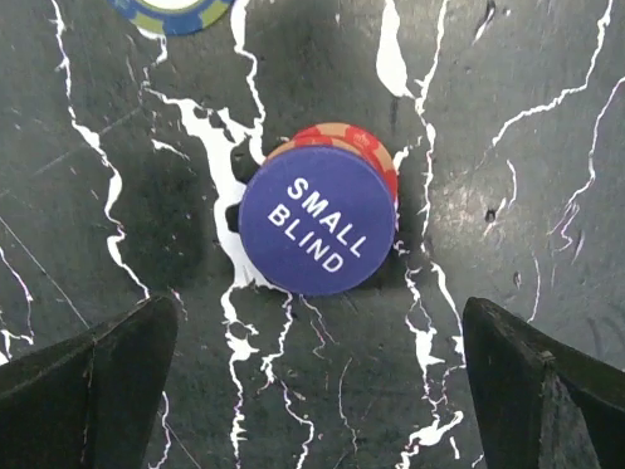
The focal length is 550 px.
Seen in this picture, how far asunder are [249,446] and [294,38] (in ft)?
0.482

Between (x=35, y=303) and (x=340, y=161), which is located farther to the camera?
(x=35, y=303)

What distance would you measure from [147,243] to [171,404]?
63 millimetres

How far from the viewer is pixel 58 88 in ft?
0.531

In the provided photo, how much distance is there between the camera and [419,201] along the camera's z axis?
0.174 meters

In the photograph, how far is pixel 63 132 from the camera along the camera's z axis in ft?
0.545

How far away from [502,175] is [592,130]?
0.102 ft

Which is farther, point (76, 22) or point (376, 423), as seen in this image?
point (376, 423)

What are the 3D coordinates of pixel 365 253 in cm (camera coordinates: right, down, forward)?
(1.6, 0.6, 15.9)

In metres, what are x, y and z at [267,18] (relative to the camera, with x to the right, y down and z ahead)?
(-0.013, -0.061, 0.155)

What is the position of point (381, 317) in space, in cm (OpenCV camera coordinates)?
(2.4, 2.9, 18.9)

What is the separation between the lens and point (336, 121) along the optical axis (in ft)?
0.543

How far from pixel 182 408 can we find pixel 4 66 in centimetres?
12.5

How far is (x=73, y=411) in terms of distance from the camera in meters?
0.096

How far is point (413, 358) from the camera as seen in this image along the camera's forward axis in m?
0.195

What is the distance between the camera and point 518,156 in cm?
16.9

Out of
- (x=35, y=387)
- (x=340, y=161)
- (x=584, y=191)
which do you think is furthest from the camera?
(x=584, y=191)

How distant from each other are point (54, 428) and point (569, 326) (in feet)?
0.552

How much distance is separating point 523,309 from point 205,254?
112mm

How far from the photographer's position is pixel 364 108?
0.538 ft

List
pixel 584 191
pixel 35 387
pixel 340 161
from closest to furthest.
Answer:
1. pixel 35 387
2. pixel 340 161
3. pixel 584 191

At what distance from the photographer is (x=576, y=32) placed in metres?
0.157

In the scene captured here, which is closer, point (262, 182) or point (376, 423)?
point (262, 182)
